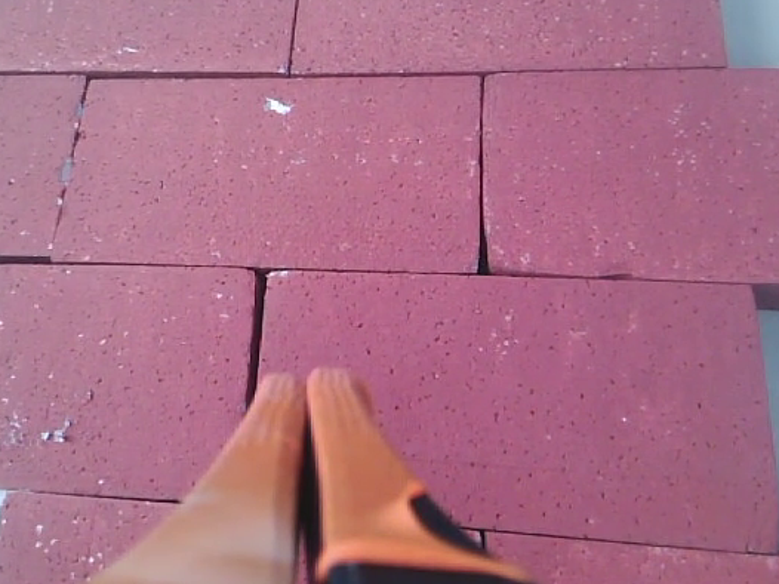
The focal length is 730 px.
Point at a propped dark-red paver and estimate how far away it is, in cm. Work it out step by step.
Pixel: (94, 381)
Edge pixels: (43, 489), (50, 265)
Size in pixels = sqrt((50 - 43)**2 + (489 - 265)**2) = 224 px
True size ~ 12.0 cm
Depth = focal length * true size / size in pixels = 730 * 12.0 / 224 = 39.1 cm
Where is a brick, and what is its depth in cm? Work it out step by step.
Pixel: (557, 405)
Edge pixels: (515, 530), (526, 279)
Size in pixels = sqrt((526 - 515)**2 + (530 - 279)**2) = 251 px
True size ~ 11.8 cm
Depth = focal length * true size / size in pixels = 730 * 11.8 / 251 = 34.3 cm
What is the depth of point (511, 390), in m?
0.353
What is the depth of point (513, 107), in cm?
40.4
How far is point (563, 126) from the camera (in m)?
0.395
